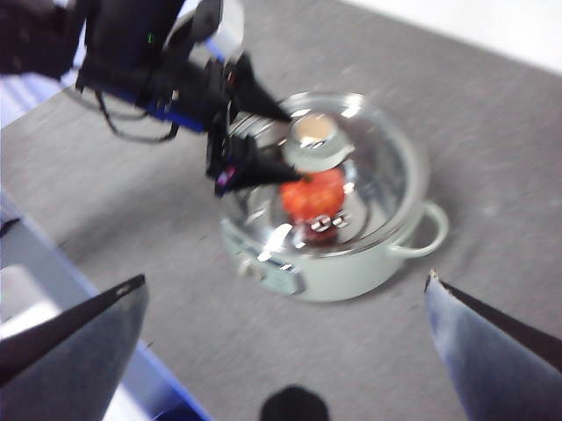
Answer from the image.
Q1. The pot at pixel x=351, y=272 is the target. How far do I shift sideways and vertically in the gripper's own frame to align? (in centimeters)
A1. You'd move 6.7 cm right and 13.8 cm down.

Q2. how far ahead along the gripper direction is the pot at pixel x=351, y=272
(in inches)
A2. Close to 9.6 in.

